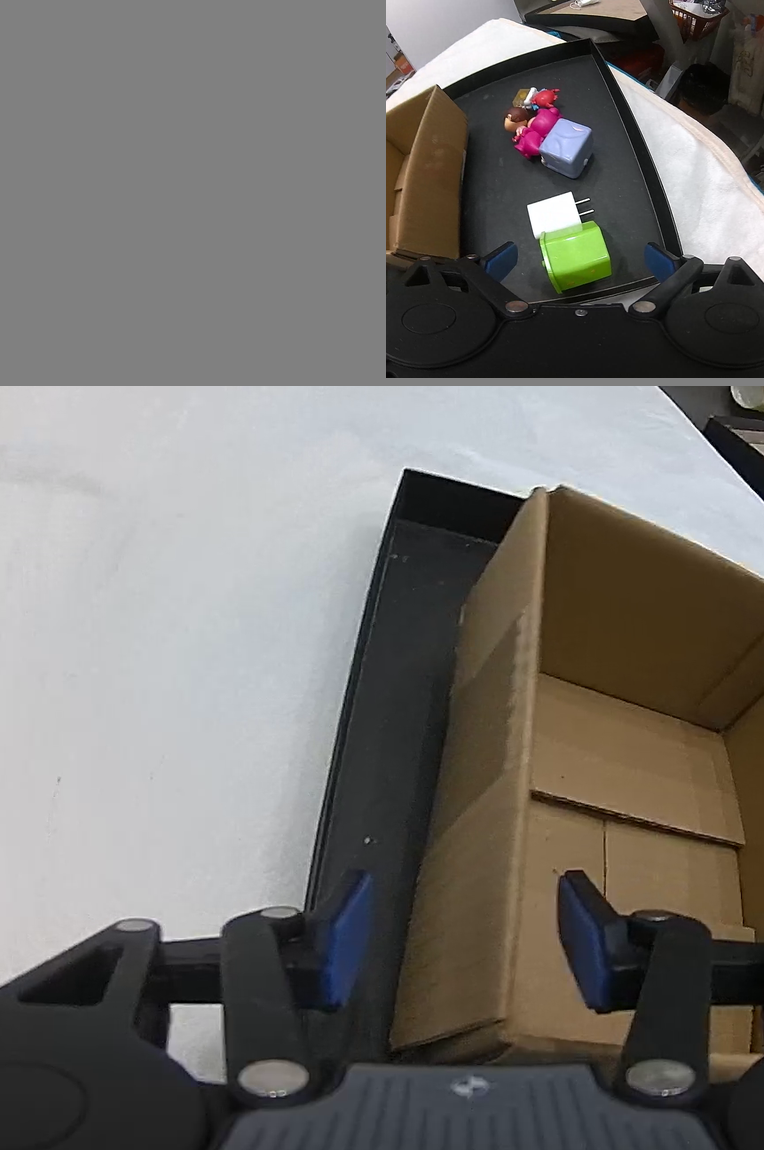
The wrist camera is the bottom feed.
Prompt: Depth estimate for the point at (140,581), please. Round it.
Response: About 0.30 m.

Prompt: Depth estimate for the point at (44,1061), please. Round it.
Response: About 0.06 m.

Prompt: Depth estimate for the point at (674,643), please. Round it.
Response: About 0.27 m.

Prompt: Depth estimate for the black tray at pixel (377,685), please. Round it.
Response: About 0.29 m.

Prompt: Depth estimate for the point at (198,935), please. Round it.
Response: About 0.22 m.

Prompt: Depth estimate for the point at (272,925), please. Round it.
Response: About 0.10 m.

